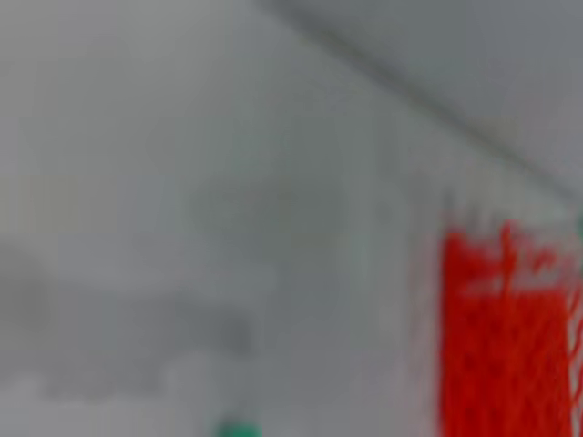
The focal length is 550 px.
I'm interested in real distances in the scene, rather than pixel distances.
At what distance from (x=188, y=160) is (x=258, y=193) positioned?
56mm

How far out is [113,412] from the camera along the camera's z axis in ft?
0.906

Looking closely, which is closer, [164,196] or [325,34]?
[164,196]

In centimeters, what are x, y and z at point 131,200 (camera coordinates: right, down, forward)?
(-8.4, -1.1, 30.4)

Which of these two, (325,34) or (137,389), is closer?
(137,389)

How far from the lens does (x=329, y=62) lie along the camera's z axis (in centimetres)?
45.0

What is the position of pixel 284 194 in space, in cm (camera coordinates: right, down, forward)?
(0.0, -1.9, 38.4)

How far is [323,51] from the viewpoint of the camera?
17.63 inches

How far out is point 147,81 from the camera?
32.5cm

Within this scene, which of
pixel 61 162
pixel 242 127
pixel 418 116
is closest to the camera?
pixel 61 162

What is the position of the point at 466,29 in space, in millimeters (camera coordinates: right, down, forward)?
(137, -145, 423)

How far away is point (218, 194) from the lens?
1.128 ft

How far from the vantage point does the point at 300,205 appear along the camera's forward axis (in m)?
0.393

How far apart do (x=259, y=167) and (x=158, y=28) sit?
0.105 metres

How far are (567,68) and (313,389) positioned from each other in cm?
33.6

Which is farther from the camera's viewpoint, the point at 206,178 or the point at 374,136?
the point at 374,136

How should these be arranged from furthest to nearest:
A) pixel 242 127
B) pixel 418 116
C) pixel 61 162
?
1. pixel 418 116
2. pixel 242 127
3. pixel 61 162

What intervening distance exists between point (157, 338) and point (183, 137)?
0.119 metres

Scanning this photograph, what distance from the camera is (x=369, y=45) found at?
444 millimetres

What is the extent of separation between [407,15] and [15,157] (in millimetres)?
288

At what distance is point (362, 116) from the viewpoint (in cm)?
46.6

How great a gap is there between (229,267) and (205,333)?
4.3 centimetres

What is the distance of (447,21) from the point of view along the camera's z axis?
0.415 metres
